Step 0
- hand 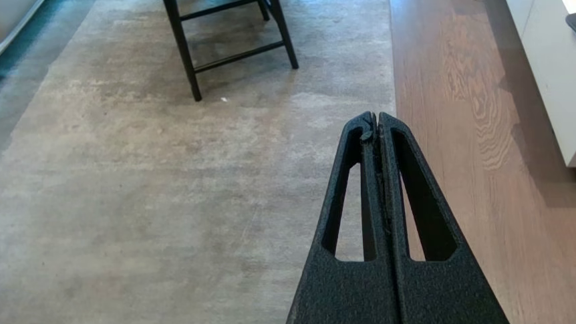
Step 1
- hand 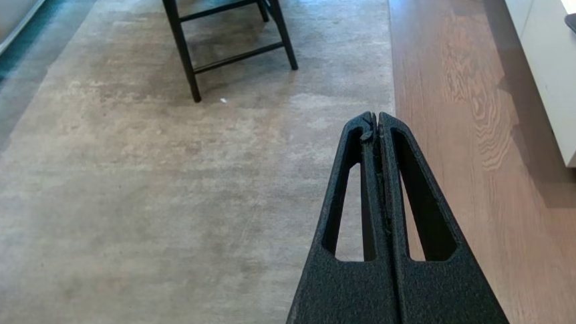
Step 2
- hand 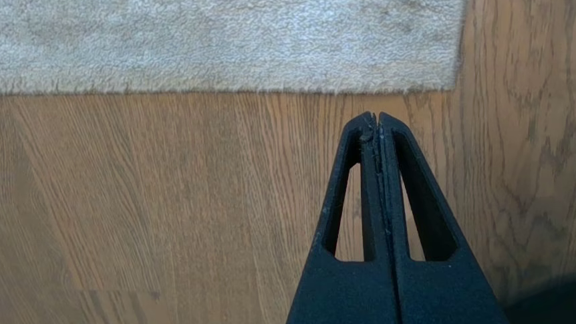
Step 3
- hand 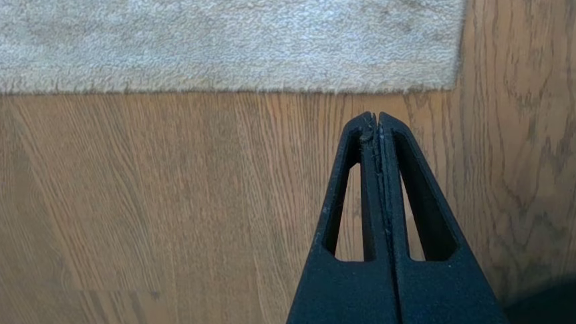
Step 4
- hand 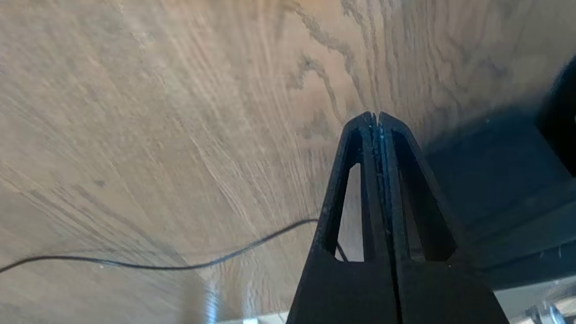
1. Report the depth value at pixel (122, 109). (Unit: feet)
1.6
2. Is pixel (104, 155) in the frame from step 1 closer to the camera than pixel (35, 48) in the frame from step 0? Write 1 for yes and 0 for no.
1
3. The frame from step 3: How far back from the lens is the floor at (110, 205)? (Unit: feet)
1.9
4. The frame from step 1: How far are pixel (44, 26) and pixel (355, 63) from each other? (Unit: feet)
5.0
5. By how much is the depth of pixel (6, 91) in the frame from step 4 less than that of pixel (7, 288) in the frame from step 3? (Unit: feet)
0.7
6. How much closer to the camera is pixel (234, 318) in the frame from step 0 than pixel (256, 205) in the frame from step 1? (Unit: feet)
0.6
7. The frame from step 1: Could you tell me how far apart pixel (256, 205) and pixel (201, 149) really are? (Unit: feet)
1.1
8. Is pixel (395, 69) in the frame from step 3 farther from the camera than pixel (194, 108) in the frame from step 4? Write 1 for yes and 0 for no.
0
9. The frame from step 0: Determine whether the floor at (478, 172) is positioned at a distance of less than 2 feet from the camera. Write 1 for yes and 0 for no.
0
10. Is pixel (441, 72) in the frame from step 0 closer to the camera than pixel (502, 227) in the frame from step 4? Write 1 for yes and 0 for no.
0
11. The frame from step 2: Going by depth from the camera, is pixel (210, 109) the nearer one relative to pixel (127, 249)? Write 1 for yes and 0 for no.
1
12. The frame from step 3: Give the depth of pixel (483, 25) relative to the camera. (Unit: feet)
1.3
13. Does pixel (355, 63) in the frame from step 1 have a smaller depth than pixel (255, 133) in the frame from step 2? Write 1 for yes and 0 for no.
0
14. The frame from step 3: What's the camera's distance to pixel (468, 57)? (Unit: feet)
1.4
